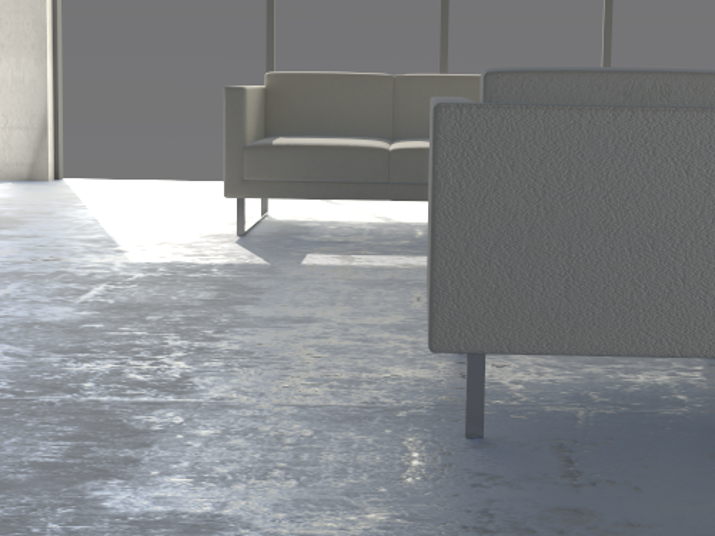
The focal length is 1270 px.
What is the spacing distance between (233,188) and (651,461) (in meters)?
3.12

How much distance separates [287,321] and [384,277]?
80 cm

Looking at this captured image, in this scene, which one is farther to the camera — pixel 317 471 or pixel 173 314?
pixel 173 314

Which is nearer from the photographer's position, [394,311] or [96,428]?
[96,428]

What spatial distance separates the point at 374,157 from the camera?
496 cm

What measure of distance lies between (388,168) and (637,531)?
3278 millimetres

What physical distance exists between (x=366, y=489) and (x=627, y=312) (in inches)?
22.5

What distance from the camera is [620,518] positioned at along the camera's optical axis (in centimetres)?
186

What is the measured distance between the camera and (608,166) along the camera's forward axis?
2159mm

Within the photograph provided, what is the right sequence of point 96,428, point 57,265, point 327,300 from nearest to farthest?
point 96,428 → point 327,300 → point 57,265

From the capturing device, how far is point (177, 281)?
155 inches

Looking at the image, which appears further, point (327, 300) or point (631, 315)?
point (327, 300)

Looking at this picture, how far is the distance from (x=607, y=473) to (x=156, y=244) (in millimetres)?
2979

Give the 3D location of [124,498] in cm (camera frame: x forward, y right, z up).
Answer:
(193, -35, -35)

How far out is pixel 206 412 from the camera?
7.92 ft

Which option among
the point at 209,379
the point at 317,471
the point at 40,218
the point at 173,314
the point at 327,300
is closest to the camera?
the point at 317,471

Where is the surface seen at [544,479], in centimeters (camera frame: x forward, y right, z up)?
(203, 30, -34)

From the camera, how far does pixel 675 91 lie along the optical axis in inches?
86.5

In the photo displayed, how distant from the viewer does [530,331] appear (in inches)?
87.0

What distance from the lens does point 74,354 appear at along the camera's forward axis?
2903 mm

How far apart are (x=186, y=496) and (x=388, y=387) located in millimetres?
767

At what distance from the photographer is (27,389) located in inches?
101

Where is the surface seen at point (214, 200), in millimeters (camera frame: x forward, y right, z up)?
(6485, -727, 348)
